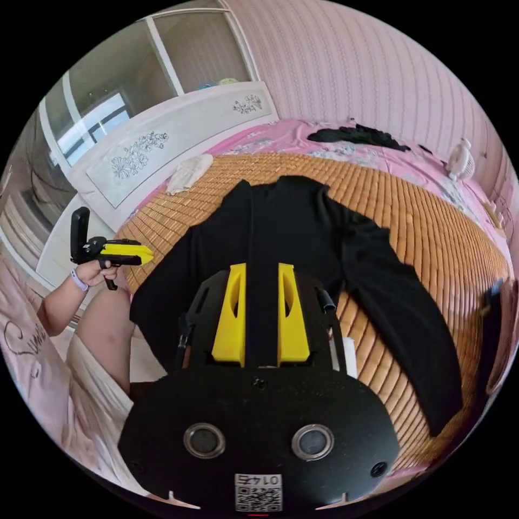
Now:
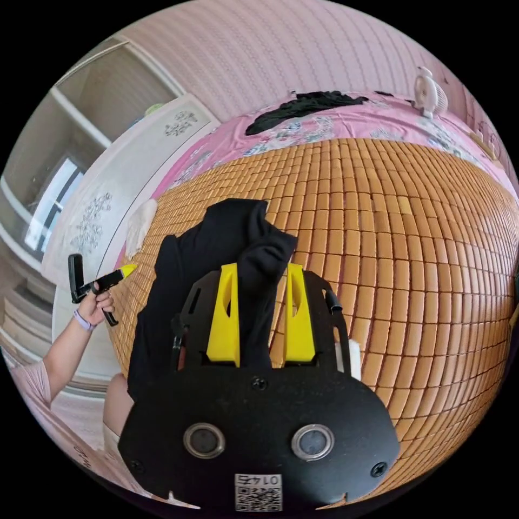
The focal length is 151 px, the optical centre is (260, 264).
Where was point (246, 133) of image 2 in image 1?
[309, 138]
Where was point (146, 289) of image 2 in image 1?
[196, 216]
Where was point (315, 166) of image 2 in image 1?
[361, 181]
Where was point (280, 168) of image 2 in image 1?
[336, 173]
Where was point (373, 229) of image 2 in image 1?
[389, 222]
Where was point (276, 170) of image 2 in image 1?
[333, 173]
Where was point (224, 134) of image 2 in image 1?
[284, 130]
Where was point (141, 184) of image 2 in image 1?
[197, 140]
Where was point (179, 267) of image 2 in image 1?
[251, 204]
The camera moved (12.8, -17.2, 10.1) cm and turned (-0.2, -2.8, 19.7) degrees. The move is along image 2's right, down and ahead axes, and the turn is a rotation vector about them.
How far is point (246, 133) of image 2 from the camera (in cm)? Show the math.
In image 1: (309, 138)
Lens distortion: too large to triangulate
Depth by eye ≈ 62.2 cm
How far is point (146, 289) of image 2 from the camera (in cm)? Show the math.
In image 1: (196, 216)
Lens distortion: too large to triangulate
Depth by eye ≈ 41.2 cm
